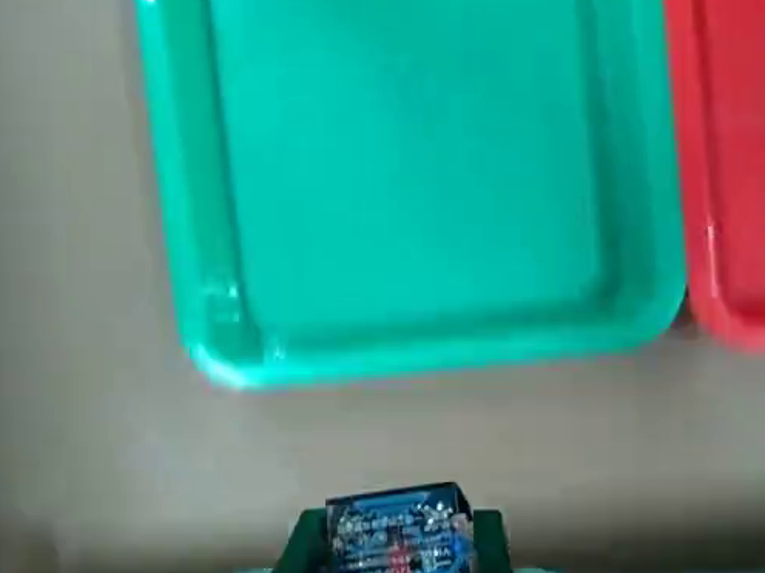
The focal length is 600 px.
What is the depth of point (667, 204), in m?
0.298
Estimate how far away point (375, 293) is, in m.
0.337
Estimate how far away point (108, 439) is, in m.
0.353
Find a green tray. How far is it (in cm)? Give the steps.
Position in the image: (417, 159)
Edges: (157, 173), (670, 130)
Span in pixels = √((670 - 157)² + (173 - 130)²) = 515 px
Real span ≈ 26.5 cm
Depth = focal length · real span / span in pixels = 600 · 26.5 / 515 = 30.9 cm
